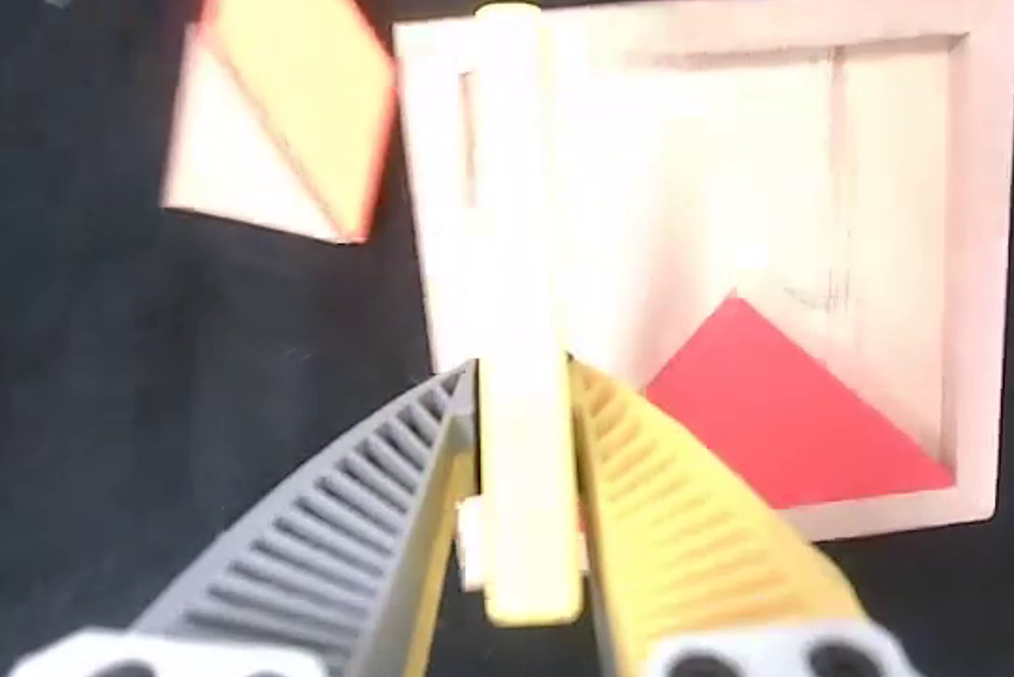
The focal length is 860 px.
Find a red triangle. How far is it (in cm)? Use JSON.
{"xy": [783, 417], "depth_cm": 19.0}
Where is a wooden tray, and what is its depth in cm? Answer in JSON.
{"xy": [982, 247], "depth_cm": 18.5}
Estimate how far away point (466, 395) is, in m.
0.119
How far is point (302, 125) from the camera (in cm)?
17.4
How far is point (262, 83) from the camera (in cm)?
17.2
